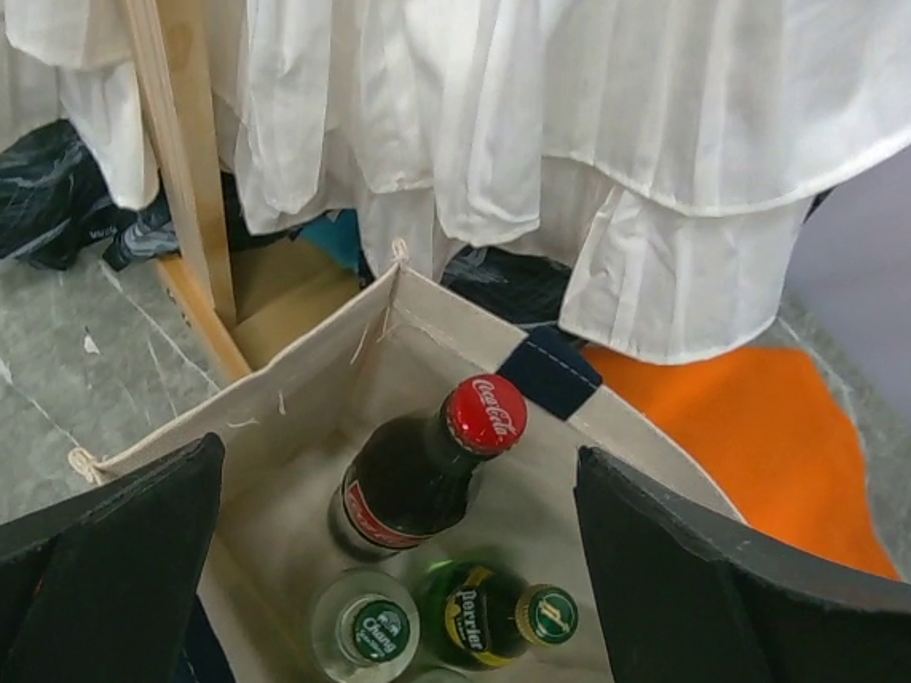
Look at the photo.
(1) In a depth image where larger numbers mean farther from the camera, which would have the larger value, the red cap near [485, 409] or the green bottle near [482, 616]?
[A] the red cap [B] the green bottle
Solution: [B]
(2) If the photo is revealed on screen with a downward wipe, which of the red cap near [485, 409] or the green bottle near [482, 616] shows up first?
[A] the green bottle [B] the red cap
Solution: [B]
